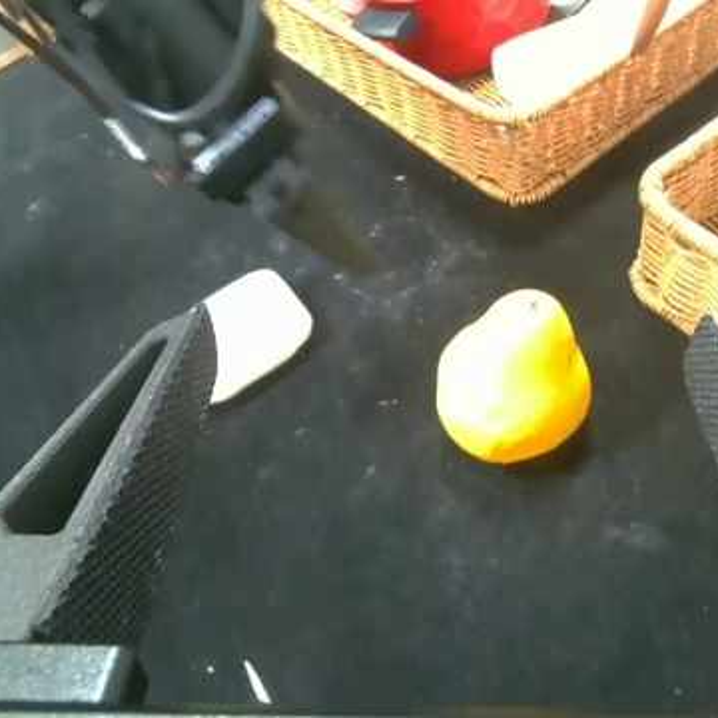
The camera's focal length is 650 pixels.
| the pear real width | 7.2 cm |
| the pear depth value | 27.9 cm |
